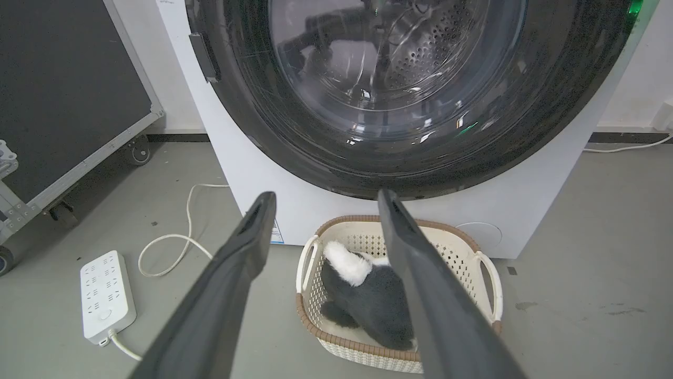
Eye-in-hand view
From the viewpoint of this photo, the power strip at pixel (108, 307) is 0.548 meters away.
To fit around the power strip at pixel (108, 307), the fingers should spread 0.113 meters.
